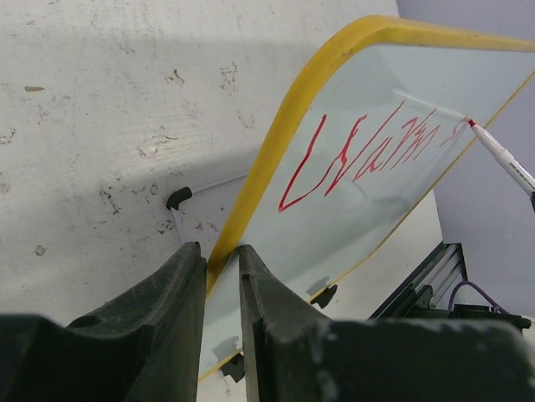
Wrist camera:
In this image, should the gripper shift left or right to widen the gap between itself and the whiteboard seen at (348,168)?
left

Would you say the whiteboard seen at (348,168) is closer to the viewer than the marker seen at (513,168), or farther from the viewer?
closer

Would a person carrying the whiteboard seen at (348,168) over to the marker seen at (513,168) have to move it toward the right or the left side of the photo?
right

